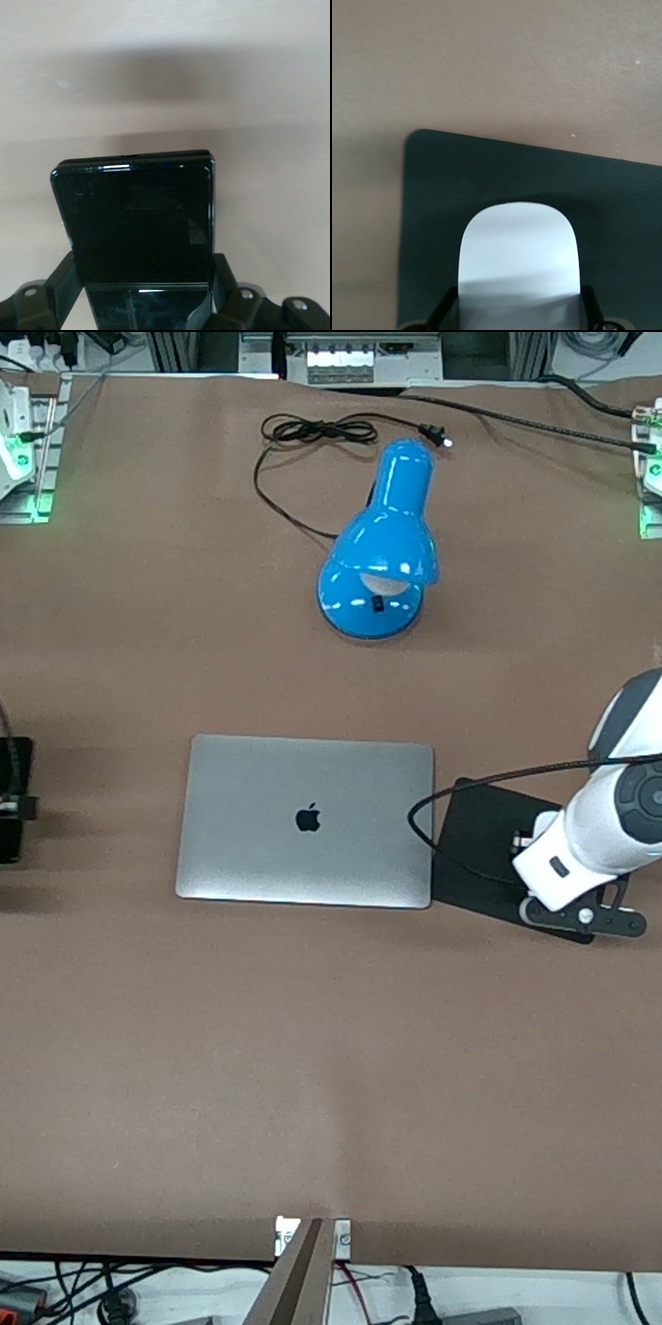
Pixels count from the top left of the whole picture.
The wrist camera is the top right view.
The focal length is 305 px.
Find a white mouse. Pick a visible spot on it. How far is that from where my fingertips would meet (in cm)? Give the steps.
Where the fingertips would meet: at (521, 299), depth: about 16.4 cm
White mouse: at (519, 252), depth: about 14.2 cm
Forward = object depth - fingertip depth = 14.2 - 16.4 = -2.2 cm
Right of the fingertips: about 0.1 cm
Down from the fingertips: about -3.1 cm
Distance = sqrt(forward^2 + right^2 + down^2) = sqrt((-2.2)^2 + 0.1^2 + (-3.1)^2) = 3.8 cm
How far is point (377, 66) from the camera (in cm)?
15.3
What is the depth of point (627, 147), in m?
0.167
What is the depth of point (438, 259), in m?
0.181
